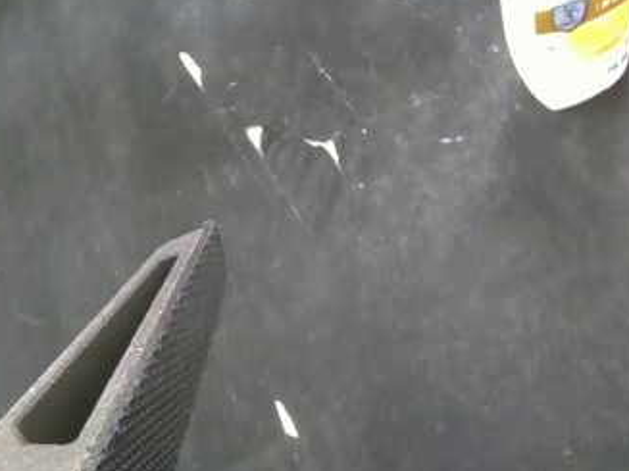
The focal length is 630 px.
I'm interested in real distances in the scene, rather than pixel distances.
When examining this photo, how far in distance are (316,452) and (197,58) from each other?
9.15 inches

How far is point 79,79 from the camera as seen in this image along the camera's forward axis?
39.2cm

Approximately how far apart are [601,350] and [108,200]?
0.254 metres

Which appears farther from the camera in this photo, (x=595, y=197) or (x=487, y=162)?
(x=487, y=162)

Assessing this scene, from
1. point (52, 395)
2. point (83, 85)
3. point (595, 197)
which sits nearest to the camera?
point (52, 395)

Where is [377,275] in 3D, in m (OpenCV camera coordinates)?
(0.029, 0.018, 0.277)

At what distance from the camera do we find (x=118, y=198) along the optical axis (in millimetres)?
344

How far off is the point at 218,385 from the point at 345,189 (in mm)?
107

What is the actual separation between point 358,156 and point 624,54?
130mm

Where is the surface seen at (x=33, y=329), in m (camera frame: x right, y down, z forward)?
(-0.136, 0.047, 0.325)

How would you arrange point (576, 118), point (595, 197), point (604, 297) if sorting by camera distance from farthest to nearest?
point (576, 118) > point (595, 197) > point (604, 297)

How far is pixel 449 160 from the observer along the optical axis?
29.2 centimetres

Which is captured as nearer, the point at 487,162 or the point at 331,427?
the point at 331,427

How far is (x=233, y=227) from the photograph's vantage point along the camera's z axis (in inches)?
12.32

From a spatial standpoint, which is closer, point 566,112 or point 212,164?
point 566,112

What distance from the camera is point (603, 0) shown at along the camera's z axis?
230 mm

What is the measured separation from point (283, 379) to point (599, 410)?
0.130 meters

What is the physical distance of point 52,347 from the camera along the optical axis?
1.037 ft

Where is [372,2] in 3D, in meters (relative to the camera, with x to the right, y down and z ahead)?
(0.033, -0.128, 0.353)

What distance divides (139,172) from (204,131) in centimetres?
4.0

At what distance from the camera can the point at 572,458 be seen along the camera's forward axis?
0.711ft

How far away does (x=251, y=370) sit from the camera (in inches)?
10.89

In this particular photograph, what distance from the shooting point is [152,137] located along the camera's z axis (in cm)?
35.5
